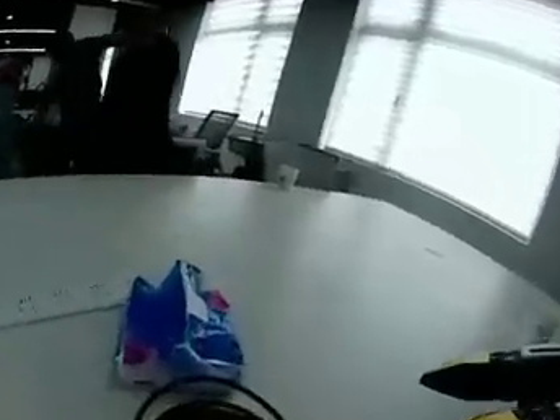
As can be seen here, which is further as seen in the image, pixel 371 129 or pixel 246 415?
pixel 371 129

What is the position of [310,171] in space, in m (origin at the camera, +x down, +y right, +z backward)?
(-0.186, 0.142, -1.648)

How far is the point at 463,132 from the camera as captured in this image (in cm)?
219.7

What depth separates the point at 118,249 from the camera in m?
0.44

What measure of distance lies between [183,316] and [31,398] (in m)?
0.14

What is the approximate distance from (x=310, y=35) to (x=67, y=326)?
355.0 centimetres

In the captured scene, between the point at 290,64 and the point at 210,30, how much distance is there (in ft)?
6.09

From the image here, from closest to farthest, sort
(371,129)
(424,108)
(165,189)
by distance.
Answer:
(165,189)
(424,108)
(371,129)

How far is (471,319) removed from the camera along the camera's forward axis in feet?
1.73

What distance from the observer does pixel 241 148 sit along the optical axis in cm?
315.4

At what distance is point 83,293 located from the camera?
1.060ft

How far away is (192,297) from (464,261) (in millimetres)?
933

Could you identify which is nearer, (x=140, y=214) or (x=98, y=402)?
(x=98, y=402)

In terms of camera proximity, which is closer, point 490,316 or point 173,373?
point 173,373

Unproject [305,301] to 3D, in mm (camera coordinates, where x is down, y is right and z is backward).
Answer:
(117, 32, -430)

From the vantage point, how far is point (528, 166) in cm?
183.7

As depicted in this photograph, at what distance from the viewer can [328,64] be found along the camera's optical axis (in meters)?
3.06

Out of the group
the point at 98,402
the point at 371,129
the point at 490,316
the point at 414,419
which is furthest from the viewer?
the point at 371,129

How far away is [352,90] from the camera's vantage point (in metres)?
2.92

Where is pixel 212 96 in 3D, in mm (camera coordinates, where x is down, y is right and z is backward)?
(-1500, -836, -4270)

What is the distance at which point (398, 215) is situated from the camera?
131.0 centimetres

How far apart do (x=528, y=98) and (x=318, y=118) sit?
1837 millimetres

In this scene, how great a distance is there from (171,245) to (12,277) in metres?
0.24
